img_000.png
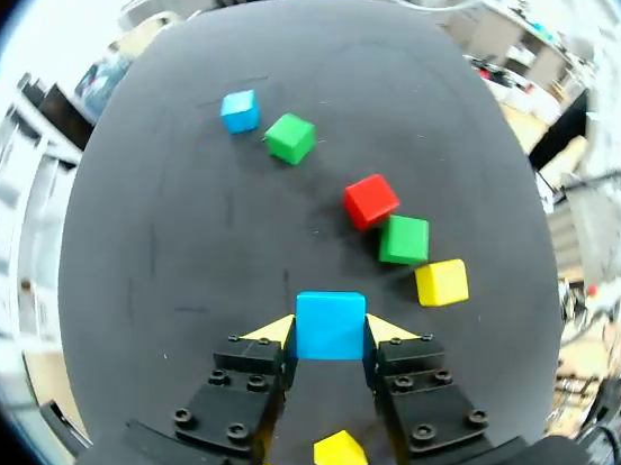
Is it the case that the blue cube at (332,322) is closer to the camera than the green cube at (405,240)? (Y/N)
Y
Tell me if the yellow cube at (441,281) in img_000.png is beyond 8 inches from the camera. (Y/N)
N
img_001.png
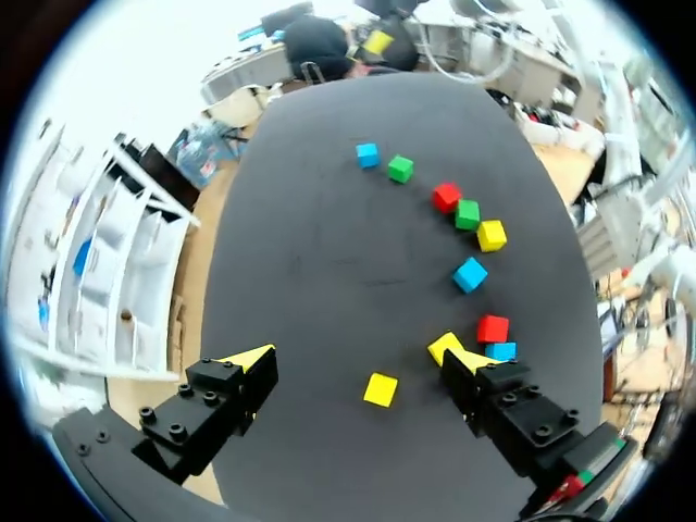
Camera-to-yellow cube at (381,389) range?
9 inches
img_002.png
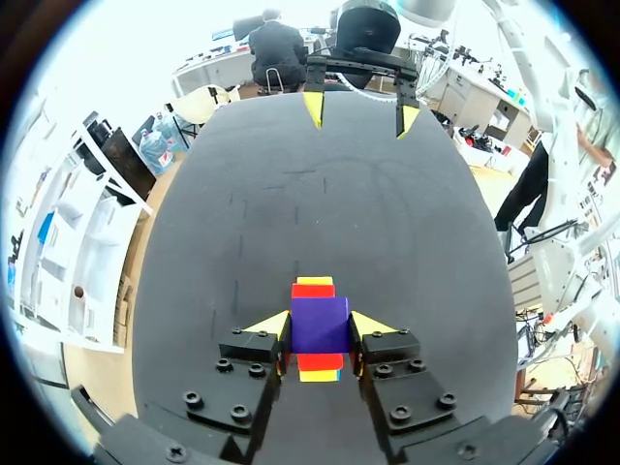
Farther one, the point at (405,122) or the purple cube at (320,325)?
the point at (405,122)
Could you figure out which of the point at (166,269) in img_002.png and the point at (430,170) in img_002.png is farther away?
the point at (430,170) in img_002.png
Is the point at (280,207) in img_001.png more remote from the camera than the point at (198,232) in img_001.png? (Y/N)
N
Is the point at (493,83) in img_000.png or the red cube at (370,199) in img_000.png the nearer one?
the red cube at (370,199) in img_000.png
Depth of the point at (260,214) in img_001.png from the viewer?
15 inches
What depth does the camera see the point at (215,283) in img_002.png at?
10 inches
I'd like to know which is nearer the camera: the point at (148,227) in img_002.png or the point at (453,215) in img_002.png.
the point at (453,215) in img_002.png
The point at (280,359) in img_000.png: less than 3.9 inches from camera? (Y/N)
Y
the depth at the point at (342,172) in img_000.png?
8 inches
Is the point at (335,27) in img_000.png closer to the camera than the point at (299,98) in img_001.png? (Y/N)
Y
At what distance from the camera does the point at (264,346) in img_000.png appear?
3 inches
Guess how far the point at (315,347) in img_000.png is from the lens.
4 inches
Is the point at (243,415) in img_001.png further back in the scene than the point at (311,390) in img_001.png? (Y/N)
N
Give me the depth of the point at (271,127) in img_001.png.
20 inches
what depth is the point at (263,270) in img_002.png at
11 inches
